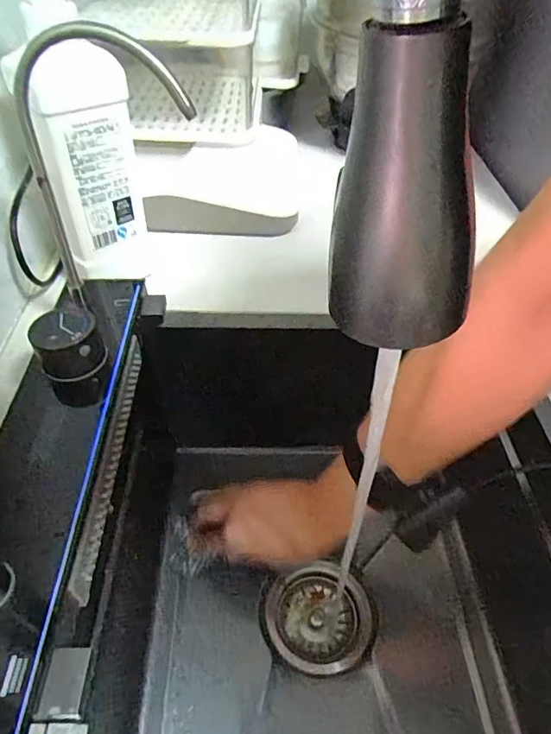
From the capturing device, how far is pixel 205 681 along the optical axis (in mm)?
456

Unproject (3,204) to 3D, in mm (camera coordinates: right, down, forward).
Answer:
(-258, -155, 466)

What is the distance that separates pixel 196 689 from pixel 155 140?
1.791 ft

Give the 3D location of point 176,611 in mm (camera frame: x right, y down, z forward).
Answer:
(-98, 244, 488)

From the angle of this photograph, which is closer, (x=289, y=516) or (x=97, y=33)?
(x=97, y=33)

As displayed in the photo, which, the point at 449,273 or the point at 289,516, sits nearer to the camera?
the point at 449,273

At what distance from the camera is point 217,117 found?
0.581m

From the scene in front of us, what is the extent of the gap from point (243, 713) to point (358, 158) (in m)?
0.482

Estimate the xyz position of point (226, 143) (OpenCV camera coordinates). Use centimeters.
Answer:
(-5.3, -24.2, 53.2)

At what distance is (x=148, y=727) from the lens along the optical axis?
0.423 metres

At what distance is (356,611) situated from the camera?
1.699 ft

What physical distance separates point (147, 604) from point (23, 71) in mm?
452

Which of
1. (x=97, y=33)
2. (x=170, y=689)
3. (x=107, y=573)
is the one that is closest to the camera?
(x=97, y=33)

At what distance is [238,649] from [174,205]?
0.478m

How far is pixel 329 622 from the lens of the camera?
520 millimetres

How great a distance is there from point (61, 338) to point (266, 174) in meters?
0.345

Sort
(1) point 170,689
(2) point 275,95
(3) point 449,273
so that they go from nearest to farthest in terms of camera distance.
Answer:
(3) point 449,273
(1) point 170,689
(2) point 275,95

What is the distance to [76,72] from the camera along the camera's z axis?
1.209 feet

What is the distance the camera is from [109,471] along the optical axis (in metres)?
0.348

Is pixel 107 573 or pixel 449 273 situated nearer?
pixel 449 273

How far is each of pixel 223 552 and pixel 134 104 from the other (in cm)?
53.0

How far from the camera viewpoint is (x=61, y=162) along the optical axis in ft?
1.348

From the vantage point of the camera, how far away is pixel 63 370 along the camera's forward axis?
14.83 inches
